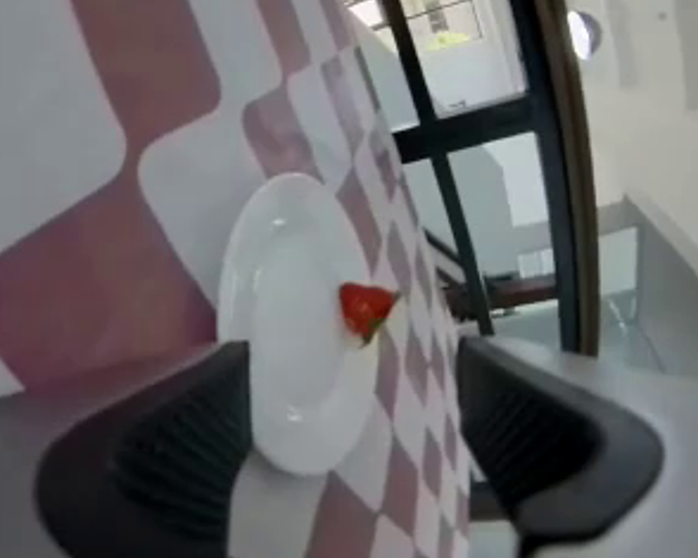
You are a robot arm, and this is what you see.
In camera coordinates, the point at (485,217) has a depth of 2.152 meters.
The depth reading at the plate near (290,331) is 0.188 meters.
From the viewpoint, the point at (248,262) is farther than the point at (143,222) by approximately 0.050 meters.
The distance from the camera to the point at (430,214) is 2.327 meters.
